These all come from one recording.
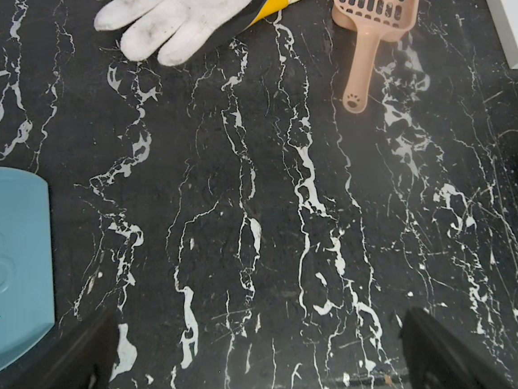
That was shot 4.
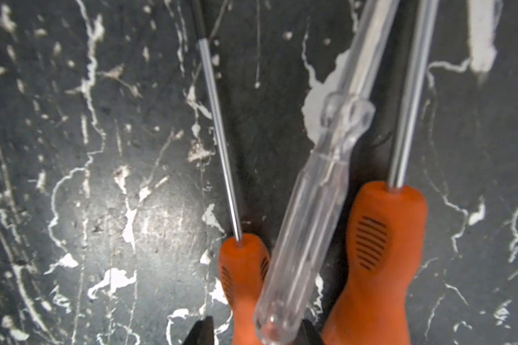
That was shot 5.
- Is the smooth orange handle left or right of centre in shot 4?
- right
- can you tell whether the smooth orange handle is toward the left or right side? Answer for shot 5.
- right
